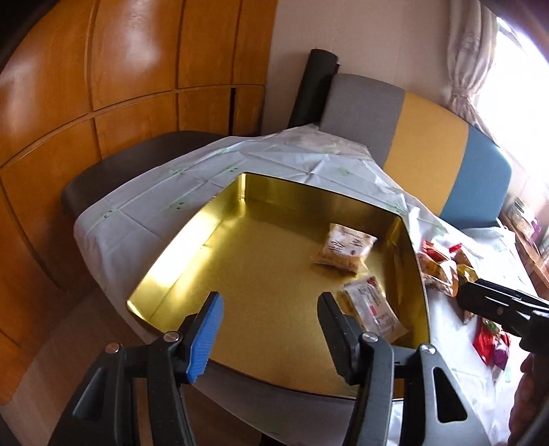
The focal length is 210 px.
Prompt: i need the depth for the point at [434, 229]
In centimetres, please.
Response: 36.2 cm

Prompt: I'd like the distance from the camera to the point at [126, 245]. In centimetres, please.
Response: 26.1 cm

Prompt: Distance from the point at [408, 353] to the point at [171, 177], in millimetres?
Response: 479 mm

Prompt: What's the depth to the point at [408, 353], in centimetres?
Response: 6.4 cm

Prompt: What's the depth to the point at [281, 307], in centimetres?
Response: 22.2 cm

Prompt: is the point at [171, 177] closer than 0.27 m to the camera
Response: no

